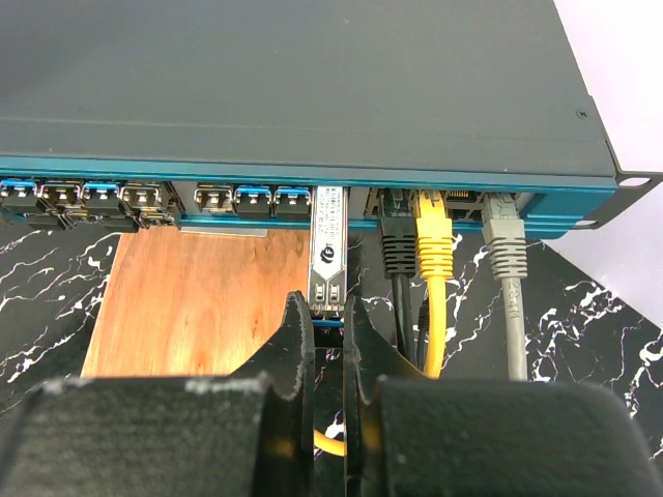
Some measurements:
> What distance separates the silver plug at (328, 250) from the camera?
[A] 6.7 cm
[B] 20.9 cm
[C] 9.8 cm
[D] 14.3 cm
[D]
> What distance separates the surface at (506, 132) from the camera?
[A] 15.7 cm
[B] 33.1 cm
[A]
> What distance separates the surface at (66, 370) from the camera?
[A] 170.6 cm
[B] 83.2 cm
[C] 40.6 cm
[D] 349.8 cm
[C]
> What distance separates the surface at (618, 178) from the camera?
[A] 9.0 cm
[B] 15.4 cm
[B]
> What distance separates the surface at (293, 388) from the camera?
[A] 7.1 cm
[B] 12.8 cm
[A]
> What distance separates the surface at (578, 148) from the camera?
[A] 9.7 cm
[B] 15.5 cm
[B]
